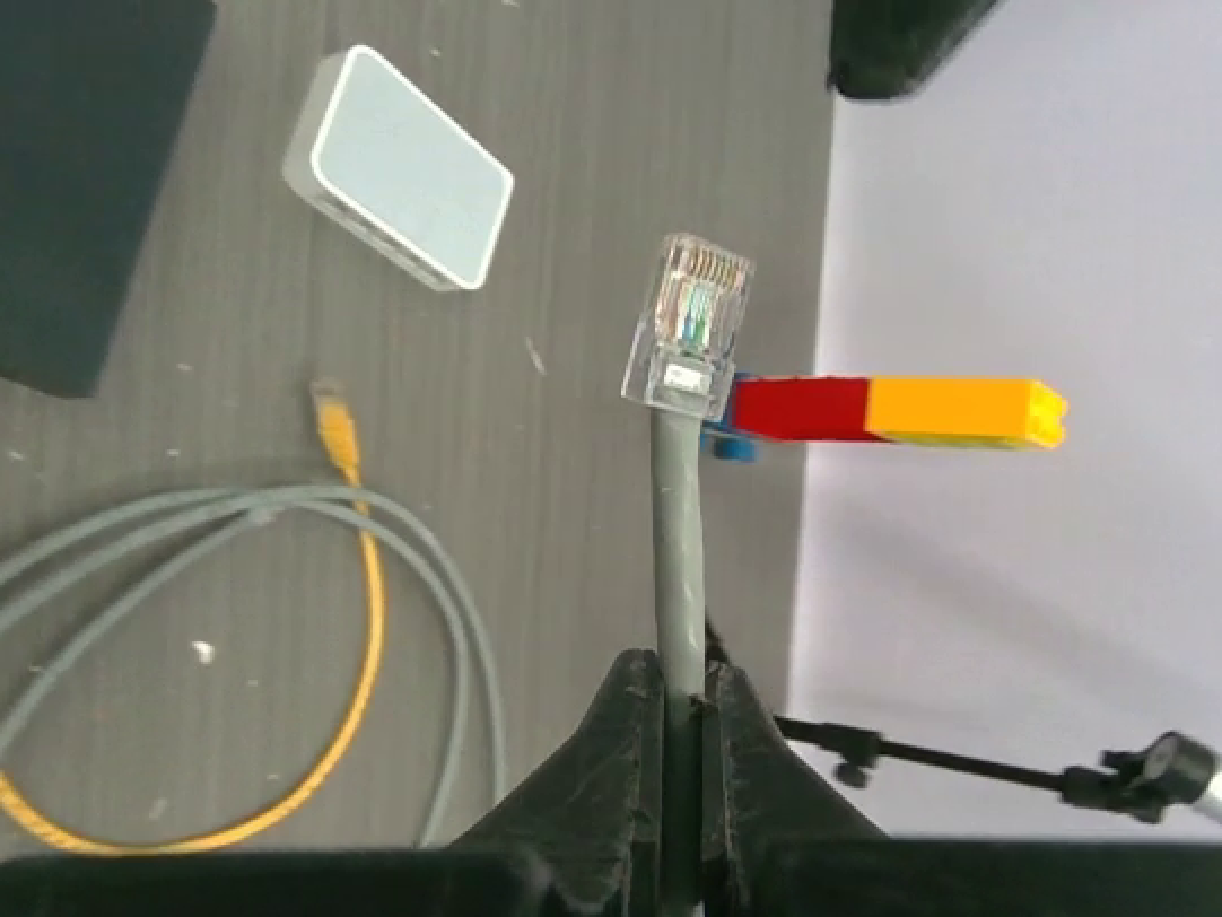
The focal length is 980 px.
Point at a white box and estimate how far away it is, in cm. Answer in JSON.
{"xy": [389, 168], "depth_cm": 43.6}
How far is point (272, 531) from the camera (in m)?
0.429
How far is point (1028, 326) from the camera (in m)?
0.758
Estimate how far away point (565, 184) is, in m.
0.562
